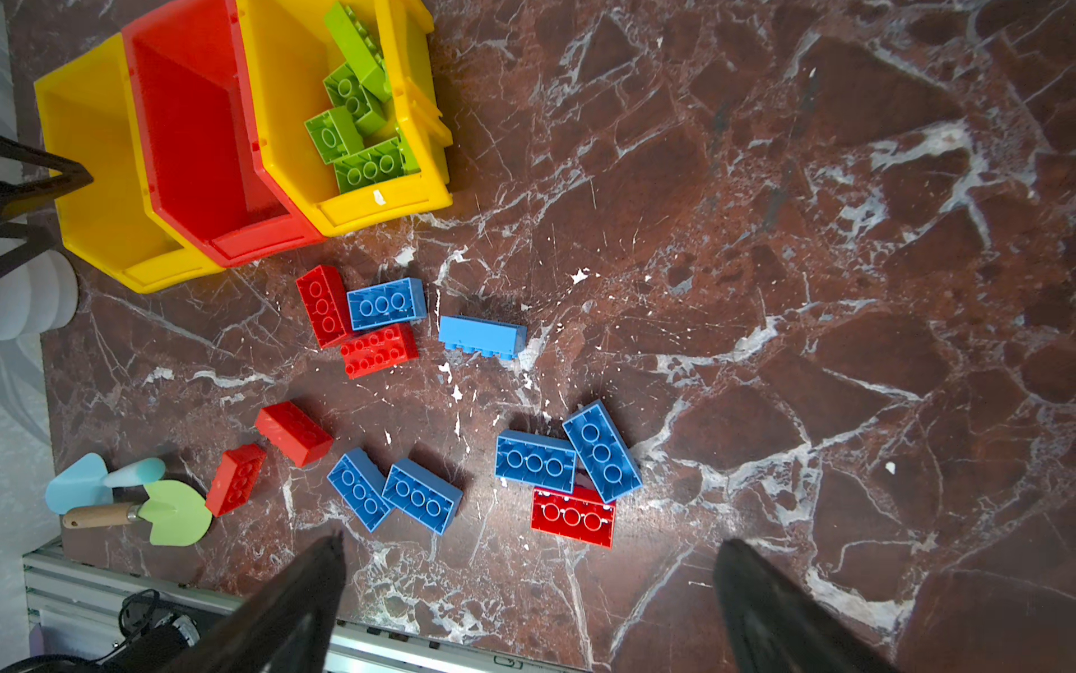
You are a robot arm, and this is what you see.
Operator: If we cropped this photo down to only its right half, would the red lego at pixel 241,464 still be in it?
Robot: no
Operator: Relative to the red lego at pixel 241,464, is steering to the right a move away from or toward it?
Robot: away from
